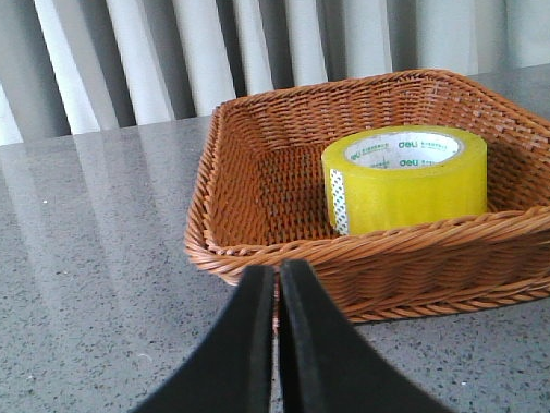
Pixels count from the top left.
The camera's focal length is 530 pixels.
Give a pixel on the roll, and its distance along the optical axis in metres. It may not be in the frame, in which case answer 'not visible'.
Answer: <405, 179>, 0.32 m
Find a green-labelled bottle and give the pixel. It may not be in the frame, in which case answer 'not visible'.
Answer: not visible
